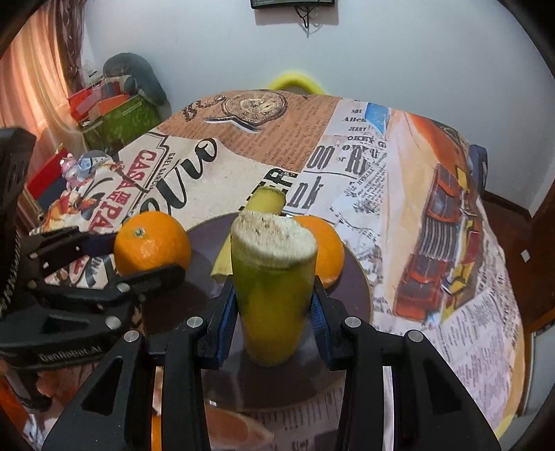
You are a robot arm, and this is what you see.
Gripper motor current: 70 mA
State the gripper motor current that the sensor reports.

70 mA

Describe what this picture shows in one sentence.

A black gripper holds a green and yellow fruit over a dark round plate with more fruit, on a table covered with a colourful patterned cloth.

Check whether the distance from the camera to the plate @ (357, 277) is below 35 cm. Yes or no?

Yes.

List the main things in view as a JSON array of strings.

["black gripper", "green and yellow fruit", "orange fruit", "dark plate", "patterned cloth", "white wall", "curtain"]

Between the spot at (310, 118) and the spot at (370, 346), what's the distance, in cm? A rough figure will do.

Roughly 39 cm in a straight line.

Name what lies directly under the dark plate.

a patterned cloth

